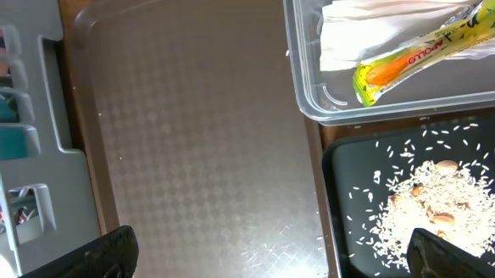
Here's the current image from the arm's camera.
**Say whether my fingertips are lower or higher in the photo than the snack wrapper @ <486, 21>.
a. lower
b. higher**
a. lower

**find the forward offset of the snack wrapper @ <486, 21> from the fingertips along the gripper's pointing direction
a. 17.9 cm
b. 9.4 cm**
a. 17.9 cm

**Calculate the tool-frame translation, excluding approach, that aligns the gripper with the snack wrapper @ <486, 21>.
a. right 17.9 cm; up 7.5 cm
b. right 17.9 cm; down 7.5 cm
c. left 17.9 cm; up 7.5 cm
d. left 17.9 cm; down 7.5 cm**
a. right 17.9 cm; up 7.5 cm

